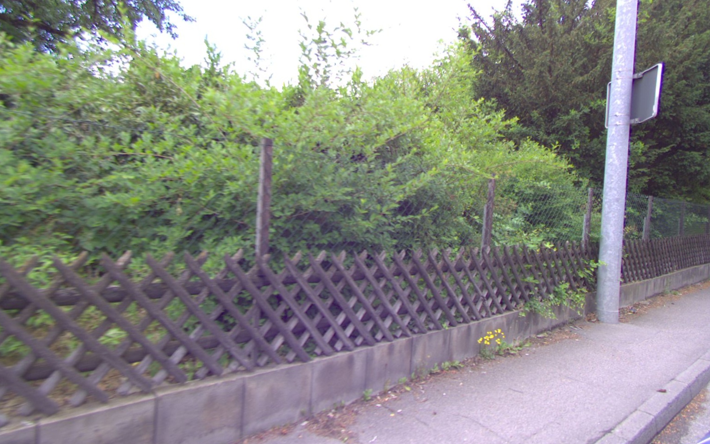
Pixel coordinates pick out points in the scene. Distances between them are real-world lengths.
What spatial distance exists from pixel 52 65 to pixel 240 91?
3.89ft

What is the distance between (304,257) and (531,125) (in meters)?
6.45

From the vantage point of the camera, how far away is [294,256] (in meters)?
3.34

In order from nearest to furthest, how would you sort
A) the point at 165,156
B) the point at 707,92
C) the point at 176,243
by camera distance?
the point at 165,156 < the point at 176,243 < the point at 707,92

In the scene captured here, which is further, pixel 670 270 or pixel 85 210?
pixel 670 270

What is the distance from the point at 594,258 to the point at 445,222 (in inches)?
92.8

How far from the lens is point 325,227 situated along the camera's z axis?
147 inches

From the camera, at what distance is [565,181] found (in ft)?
22.7

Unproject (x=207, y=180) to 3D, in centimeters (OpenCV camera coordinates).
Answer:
(-107, -29, 329)

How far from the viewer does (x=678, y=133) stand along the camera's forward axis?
9.44m

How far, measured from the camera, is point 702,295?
27.9ft

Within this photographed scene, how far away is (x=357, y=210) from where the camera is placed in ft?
12.4

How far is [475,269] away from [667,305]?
4.93 meters

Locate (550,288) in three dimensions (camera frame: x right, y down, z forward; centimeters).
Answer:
(229, 75, 547)

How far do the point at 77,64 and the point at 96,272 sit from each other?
1.32 metres

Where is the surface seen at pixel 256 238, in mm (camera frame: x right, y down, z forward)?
(-673, 106, 3099)

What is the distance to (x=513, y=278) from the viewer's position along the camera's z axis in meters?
4.76

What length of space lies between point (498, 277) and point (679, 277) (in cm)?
660

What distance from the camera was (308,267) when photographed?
3645 mm

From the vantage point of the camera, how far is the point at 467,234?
5.50 m

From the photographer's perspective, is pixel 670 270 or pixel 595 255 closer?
pixel 595 255

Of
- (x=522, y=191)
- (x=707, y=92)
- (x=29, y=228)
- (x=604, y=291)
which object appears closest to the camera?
(x=29, y=228)

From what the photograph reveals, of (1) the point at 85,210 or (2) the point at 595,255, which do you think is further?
(2) the point at 595,255
